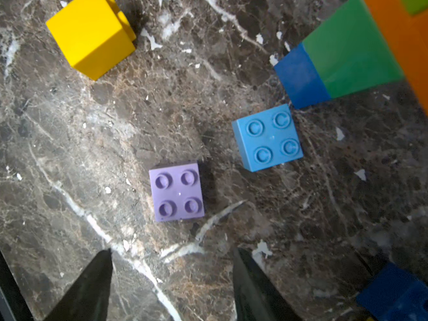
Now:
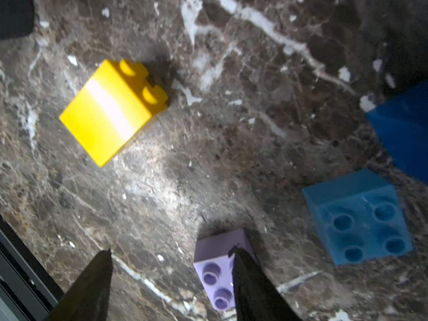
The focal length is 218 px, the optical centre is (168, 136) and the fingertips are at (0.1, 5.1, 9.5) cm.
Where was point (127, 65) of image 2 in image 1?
out of view
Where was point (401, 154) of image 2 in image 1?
[295, 91]
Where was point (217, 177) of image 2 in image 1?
[167, 111]
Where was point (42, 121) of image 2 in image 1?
[22, 50]
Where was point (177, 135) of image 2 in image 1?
[139, 72]
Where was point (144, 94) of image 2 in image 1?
[120, 15]
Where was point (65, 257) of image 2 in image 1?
[7, 192]
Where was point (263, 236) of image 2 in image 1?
[200, 166]
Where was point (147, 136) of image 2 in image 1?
[114, 71]
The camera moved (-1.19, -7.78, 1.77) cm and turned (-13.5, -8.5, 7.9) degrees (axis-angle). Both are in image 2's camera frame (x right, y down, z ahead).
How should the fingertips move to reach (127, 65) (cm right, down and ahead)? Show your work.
In image 1: out of view, so can't triangulate
Estimated depth ≈ 9.9 cm
Right of the camera ≈ -1.8 cm
Down from the camera ≈ -3.0 cm
Offset = (right, down, depth) - fingertips = (-1.8, -3.0, 9.9) - (0.1, 5.1, 9.5) = (-1.9, -8.1, 0.4) cm
Would closing now pinch that exact spot? no
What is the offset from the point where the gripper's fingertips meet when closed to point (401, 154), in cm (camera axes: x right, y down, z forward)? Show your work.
In image 1: (295, 91)
Lens distortion: small
Corrected for the turn = (295, 91) rotated by (13.5, 8.5, -7.9) degrees = (346, 1)
Parallax in y = 1 - 154 = -153 px
Pixels from centre = 1 - 136 = -135 px
Depth = (focal length · move down - pixels from centre · move ahead) / parallax = (218 · (-7.78) - (-135) · 1.77) / (-153) = (-1696.04 - (-238.95)) / (-153) = -1457.09 / (-153) = 9.5 cm
Right of the camera = (x - centre x) · depth / focal length = (401 - 168) · 9.5 / 218 = 10.2 cm
Down from the camera = (y - centre y) · depth / focal length = (154 - 136) · 9.5 / 218 = 0.8 cm
Offset = (right, down, depth) - fingertips = (10.2, 0.8, 9.5) - (0.1, 5.1, 9.5) = (10.1, -4.3, 0.0) cm
Would closing now pinch that exact spot? no
